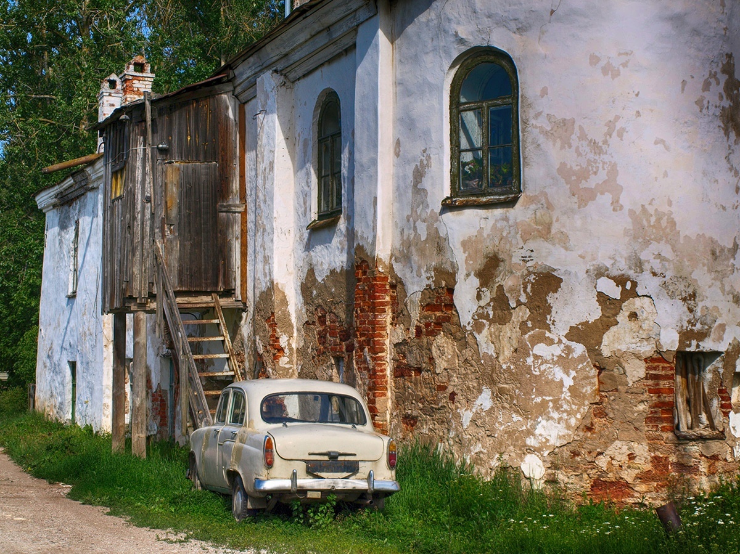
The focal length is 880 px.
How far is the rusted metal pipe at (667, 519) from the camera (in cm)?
767.6
